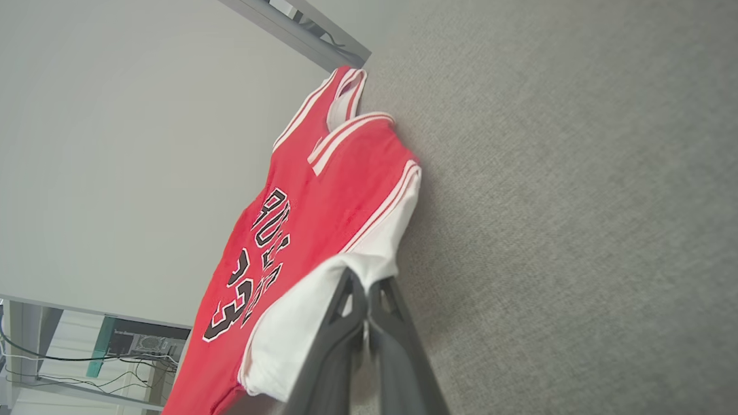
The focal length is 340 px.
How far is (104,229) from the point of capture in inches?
29.82

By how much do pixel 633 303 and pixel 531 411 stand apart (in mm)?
49

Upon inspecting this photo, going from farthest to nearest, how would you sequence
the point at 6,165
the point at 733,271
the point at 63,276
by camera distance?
the point at 63,276, the point at 6,165, the point at 733,271

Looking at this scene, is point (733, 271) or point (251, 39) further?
point (251, 39)

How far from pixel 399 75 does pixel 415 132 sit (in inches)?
3.45

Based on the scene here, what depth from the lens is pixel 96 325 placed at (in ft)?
3.79

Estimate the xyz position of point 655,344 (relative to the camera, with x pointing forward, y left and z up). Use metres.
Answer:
(0.094, -0.082, -0.039)

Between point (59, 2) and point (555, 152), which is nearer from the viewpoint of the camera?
point (555, 152)

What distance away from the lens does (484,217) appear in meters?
0.15

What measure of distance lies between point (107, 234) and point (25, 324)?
0.42 meters

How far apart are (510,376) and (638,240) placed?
64 mm

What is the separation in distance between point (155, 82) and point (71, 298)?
0.73m

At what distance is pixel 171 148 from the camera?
0.65m

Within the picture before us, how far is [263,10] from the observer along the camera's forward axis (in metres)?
0.52

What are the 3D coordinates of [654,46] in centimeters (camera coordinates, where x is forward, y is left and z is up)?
(12.1, -10.5, 5.9)

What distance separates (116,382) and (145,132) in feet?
4.06

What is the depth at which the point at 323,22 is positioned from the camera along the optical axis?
0.55m

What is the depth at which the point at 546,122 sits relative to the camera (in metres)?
0.15

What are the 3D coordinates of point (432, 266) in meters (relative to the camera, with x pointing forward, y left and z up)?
(0.167, -0.032, -0.030)

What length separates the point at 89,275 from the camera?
83.9 cm

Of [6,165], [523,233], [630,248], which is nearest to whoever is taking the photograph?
[630,248]

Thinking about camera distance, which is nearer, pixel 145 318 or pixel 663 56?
pixel 663 56

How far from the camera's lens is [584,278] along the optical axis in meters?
0.11
